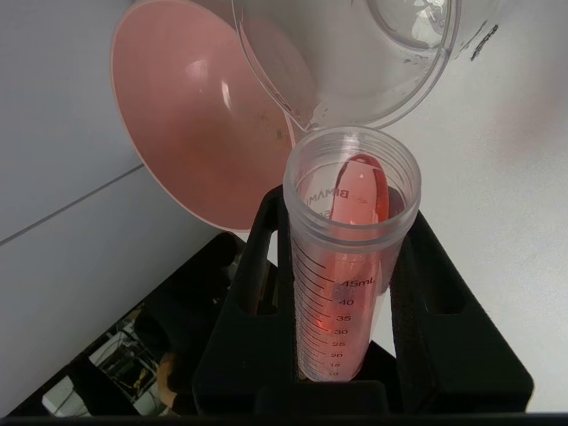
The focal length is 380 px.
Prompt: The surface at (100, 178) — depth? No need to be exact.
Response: 407 millimetres

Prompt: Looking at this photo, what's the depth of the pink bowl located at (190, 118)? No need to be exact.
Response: 297 millimetres

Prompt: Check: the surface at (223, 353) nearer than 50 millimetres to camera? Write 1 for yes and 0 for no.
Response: 0

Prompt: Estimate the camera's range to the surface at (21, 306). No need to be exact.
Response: 428 millimetres

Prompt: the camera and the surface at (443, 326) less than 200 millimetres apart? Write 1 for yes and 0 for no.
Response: 1

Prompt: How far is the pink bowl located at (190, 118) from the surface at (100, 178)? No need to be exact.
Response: 166 millimetres

